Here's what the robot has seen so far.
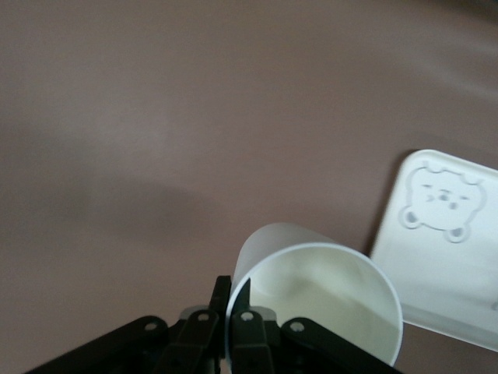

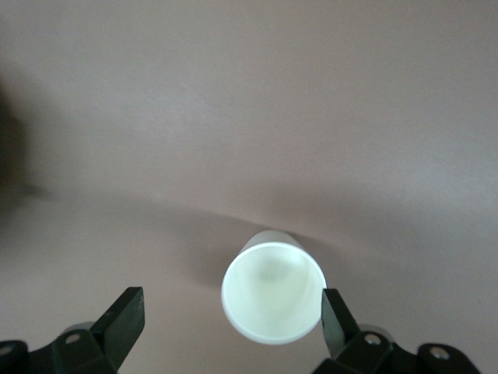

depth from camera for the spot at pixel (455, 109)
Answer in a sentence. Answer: The distance from the camera to the spot at pixel (455, 109) is 28.2 cm.
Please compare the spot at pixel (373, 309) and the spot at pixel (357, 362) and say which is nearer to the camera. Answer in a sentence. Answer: Weighing the spot at pixel (373, 309) against the spot at pixel (357, 362) for camera distance, the nearer is the spot at pixel (357, 362).
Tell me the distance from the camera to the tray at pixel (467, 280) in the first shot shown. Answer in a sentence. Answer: Judging by eye, the tray at pixel (467, 280) in the first shot shown is 39.5 cm from the camera.
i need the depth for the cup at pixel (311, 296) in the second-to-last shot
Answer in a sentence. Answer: Relative to the camera, the cup at pixel (311, 296) in the second-to-last shot sits at a depth of 19.5 cm.
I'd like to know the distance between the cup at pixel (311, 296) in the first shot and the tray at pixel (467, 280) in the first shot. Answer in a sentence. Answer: Between the cup at pixel (311, 296) in the first shot and the tray at pixel (467, 280) in the first shot, the distance is 32.1 cm.
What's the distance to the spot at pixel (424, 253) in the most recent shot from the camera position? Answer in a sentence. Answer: The distance between the lens and the spot at pixel (424, 253) in the most recent shot is 29.9 cm.
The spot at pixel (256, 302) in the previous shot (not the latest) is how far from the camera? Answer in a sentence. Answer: Judging by eye, the spot at pixel (256, 302) in the previous shot (not the latest) is 19.9 cm from the camera.
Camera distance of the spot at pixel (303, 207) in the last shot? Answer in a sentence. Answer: Along the camera's viewing axis, the spot at pixel (303, 207) in the last shot is 29.6 cm out.
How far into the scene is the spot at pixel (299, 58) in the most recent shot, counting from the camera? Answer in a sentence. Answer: The spot at pixel (299, 58) in the most recent shot has a depth from the camera of 28.0 cm.
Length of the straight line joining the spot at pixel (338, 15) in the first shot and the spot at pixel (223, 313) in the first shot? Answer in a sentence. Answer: Between the spot at pixel (338, 15) in the first shot and the spot at pixel (223, 313) in the first shot, the distance is 39.7 cm.
